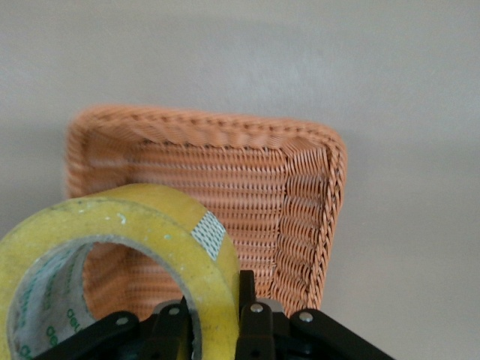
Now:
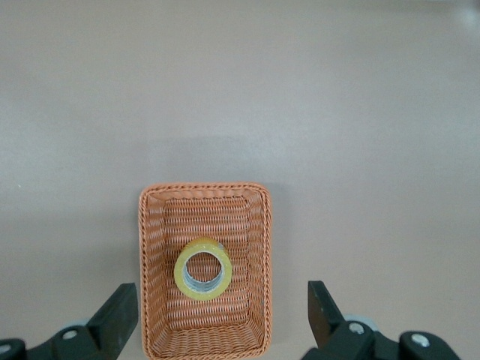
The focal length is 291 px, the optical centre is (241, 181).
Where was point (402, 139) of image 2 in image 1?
out of view
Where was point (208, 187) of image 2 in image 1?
[220, 124]
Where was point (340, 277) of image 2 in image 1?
[418, 296]
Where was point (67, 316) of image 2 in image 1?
out of view
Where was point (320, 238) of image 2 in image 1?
[401, 235]
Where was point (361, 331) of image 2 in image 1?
on the gripper
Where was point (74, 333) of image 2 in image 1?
on the gripper
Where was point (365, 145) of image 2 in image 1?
out of view
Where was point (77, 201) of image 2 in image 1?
out of view
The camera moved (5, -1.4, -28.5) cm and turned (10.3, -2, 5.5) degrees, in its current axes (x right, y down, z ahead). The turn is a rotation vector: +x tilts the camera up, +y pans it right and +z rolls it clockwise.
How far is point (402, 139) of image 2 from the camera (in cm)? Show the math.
Same point in image 1: out of view, so can't triangulate
Depth by eye ~ 62.5 cm
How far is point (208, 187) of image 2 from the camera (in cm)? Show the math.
Same point in image 1: (220, 124)
Lens distortion: small
With the camera's turn undone = (220, 124) rotated by (-10.3, 2, -5.5) degrees = (228, 179)
Disparity in x = 228 - 208 = 20 px
Pixels from centre = 228 - 241 = -13 px
Depth = (focal length * move right - pixels from centre * move ahead) / disparity = (291 * 5 - (-13) * (-28.5)) / 20 = (1455 - 370.5) / 20 = 1084.5 / 20 = 54.2 cm
